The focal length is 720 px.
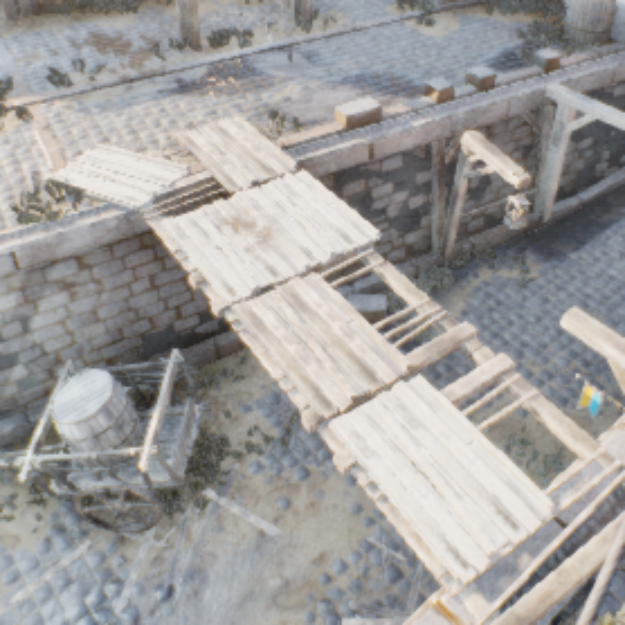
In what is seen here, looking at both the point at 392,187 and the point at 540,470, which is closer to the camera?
the point at 540,470

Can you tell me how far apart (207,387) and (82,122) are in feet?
17.3

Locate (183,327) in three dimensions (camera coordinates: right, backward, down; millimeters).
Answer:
(-2213, -12598, 152)

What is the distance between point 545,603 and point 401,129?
27.0ft

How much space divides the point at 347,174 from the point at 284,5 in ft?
20.8

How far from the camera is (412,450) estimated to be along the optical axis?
7.50 meters

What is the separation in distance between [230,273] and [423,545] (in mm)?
4224

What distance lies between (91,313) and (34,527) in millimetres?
3146

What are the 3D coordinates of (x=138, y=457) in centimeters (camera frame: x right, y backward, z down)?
(-224, -971, 178)

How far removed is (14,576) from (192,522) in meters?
2.42

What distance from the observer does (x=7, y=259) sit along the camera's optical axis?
33.7ft

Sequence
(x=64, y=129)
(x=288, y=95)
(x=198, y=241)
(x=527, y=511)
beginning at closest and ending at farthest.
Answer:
(x=527, y=511) < (x=198, y=241) < (x=64, y=129) < (x=288, y=95)

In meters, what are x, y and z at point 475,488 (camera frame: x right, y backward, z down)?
(1.58, -7.20, 1.64)

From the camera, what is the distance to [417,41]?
15.2 metres

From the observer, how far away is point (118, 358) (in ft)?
40.3

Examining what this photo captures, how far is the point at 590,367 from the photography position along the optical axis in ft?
42.4

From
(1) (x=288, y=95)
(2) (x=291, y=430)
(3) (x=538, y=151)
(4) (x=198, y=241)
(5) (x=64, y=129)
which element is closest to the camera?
(4) (x=198, y=241)

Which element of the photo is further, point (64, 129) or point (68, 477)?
point (64, 129)

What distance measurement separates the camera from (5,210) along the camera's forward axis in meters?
10.9

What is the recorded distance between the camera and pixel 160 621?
1003cm

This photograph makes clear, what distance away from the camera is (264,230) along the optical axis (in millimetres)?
10124

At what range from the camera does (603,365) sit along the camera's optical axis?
1296cm

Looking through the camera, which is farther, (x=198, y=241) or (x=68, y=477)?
(x=68, y=477)
